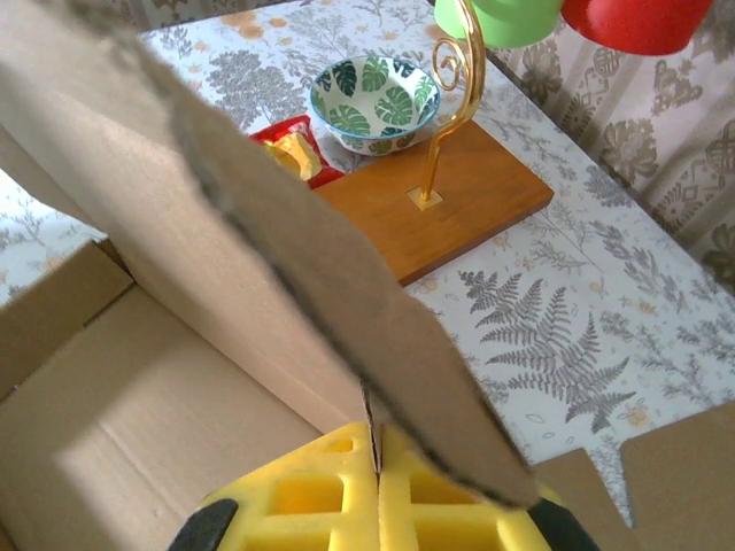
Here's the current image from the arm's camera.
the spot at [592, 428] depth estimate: 32 centimeters.
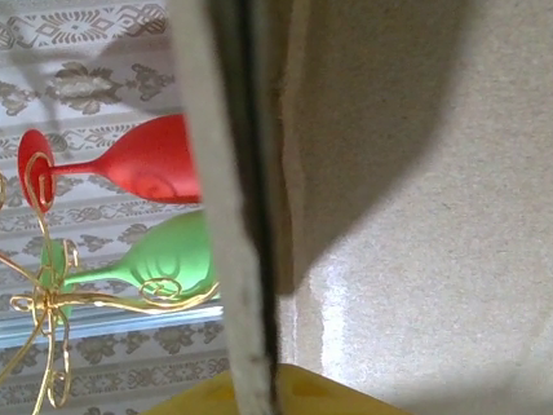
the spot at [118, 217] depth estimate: 68 centimeters.
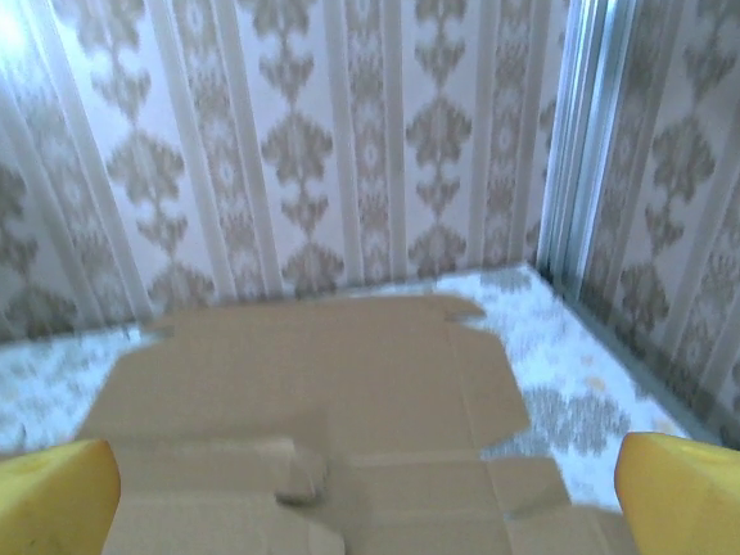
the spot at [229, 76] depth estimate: 43 centimeters.
